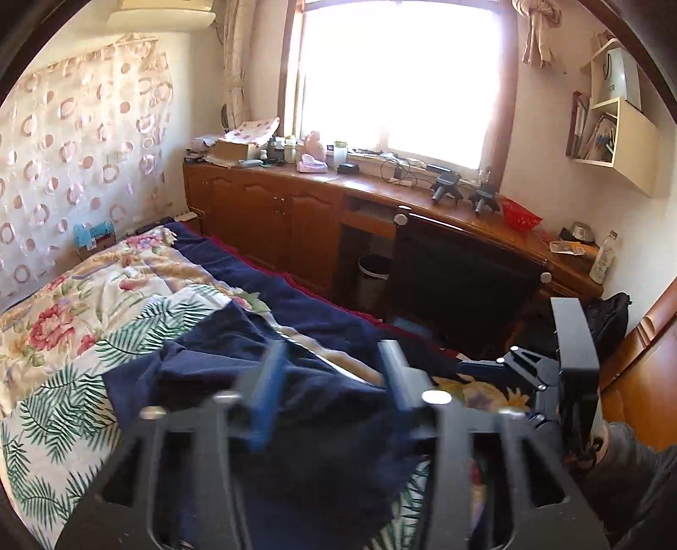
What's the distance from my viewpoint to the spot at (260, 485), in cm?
18.7 cm.
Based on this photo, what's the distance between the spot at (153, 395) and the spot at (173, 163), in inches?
79.1 in.
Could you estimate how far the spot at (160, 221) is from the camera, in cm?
167.9 cm.
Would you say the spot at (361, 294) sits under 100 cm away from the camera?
Nope.
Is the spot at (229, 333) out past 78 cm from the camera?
Nope.
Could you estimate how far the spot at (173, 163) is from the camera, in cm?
159.9 cm.
